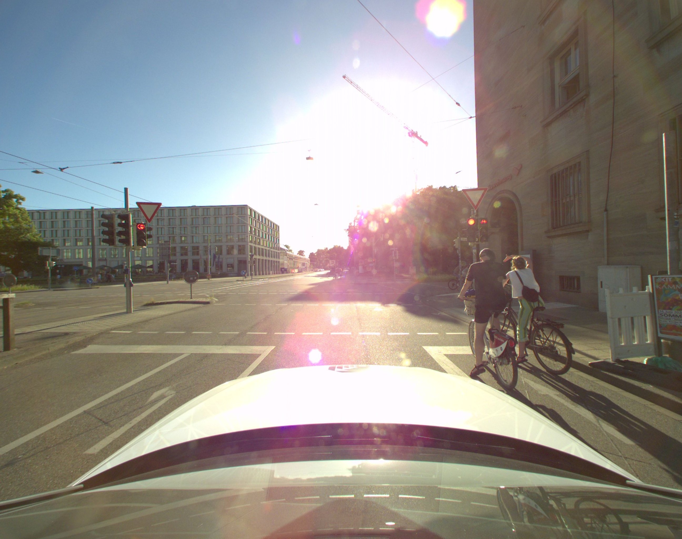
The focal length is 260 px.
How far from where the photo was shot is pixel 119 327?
699 cm

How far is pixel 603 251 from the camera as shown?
24.2ft

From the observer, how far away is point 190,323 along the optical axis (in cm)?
756

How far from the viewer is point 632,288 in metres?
3.69

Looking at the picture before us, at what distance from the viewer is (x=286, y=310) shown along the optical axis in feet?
31.6

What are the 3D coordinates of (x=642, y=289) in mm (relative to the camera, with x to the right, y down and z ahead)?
(4307, 302, 3702)

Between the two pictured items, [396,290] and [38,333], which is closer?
[38,333]

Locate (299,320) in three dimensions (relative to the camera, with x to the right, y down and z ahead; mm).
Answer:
(-1420, 1579, 7752)

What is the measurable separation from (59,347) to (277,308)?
19.6 feet

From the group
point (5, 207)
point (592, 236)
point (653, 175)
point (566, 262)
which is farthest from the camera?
point (5, 207)

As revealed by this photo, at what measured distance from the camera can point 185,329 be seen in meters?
6.86

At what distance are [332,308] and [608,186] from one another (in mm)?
9437

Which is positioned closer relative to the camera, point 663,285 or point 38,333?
point 663,285

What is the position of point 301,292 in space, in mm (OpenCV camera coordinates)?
(-2955, 1627, 17067)

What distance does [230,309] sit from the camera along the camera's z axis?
33.2 feet

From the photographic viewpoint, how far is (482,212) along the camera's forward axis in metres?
14.1

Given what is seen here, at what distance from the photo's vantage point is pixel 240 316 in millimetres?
8510

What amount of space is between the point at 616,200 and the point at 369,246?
4191cm

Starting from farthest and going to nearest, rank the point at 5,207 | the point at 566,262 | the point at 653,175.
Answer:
the point at 5,207 → the point at 566,262 → the point at 653,175

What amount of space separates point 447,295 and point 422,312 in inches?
212

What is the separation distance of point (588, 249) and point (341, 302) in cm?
911

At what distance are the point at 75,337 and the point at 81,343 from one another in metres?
0.66

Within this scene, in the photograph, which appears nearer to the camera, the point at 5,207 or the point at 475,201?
the point at 475,201
